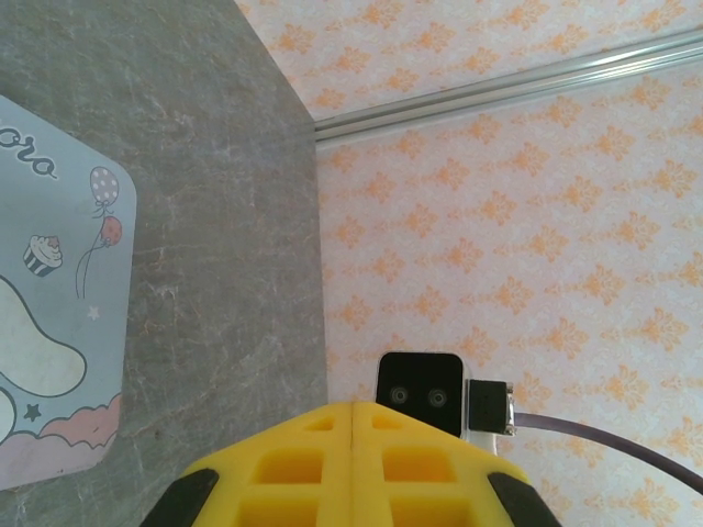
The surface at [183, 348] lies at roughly 34 cm from the camera.
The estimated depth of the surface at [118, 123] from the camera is 30 cm.
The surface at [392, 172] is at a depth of 75 cm.
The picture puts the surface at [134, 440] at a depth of 28 cm.
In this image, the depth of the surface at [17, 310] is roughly 14 cm.
